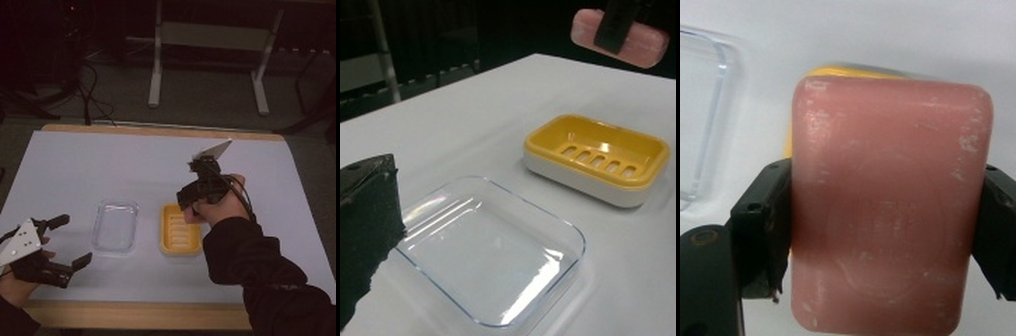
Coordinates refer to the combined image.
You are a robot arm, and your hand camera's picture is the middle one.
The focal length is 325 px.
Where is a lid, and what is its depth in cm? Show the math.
Position in the image: (491, 250)
Edges: (447, 296), (525, 200)
Apparent span = √((525 - 447)² + (296 - 200)²) = 124 px
Physical span ≈ 9.1 cm
Distance from the camera = focal length × physical span / apparent span = 325 × 9.1 / 124 = 23.9 cm
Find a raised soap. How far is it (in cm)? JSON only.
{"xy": [637, 41], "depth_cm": 26.2}
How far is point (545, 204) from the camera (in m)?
0.30
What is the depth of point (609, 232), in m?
0.27
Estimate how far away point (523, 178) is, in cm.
33.6
